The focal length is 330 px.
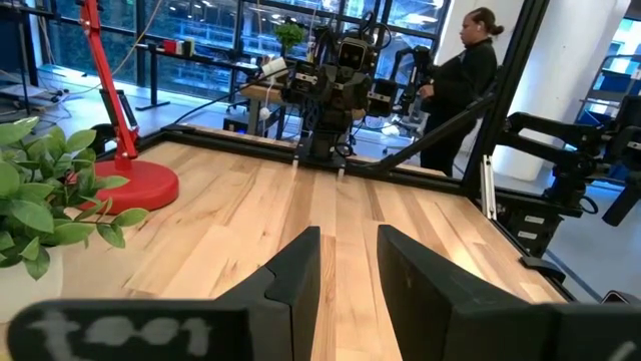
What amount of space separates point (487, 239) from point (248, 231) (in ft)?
1.369

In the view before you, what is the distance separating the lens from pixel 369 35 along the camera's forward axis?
623 mm

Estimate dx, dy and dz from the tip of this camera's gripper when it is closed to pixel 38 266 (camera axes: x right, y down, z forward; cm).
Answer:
(-19.8, 3.6, 10.3)

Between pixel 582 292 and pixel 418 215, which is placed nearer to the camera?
pixel 418 215

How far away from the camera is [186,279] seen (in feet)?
1.129

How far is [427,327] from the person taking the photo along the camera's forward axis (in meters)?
0.070

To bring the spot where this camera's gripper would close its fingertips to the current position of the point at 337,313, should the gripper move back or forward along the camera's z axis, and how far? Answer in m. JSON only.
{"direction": "forward", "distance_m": 0.229}

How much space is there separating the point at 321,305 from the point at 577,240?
3.754m

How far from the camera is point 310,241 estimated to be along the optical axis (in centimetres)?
9.1

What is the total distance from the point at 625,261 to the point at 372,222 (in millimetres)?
3533

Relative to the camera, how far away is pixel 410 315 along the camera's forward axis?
0.258ft

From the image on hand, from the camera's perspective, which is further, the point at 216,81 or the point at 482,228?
the point at 216,81

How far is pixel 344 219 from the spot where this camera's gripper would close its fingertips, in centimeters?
44.0

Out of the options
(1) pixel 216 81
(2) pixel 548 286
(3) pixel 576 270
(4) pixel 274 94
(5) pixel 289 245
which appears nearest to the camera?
(5) pixel 289 245

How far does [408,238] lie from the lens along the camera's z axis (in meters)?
0.095

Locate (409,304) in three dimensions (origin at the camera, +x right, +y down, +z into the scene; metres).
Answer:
(0.021, 0.029, 0.079)

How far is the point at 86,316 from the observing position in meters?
0.035

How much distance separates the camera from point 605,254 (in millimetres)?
2920

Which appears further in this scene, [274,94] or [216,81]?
[216,81]

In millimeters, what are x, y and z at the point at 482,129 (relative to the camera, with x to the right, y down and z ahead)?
(365, -123, 739)

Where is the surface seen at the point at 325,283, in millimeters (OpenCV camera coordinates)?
(3, 117, 381)

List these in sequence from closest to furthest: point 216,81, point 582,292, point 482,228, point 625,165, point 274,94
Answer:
point 482,228
point 625,165
point 274,94
point 582,292
point 216,81

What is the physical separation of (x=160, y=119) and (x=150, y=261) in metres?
3.894

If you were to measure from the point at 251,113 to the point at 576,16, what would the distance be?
3497 mm

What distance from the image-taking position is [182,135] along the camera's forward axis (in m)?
0.763

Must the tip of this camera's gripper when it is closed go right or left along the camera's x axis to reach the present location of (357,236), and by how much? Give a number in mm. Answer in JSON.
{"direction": "right", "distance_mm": 43}

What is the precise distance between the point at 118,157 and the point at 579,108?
14.520 feet
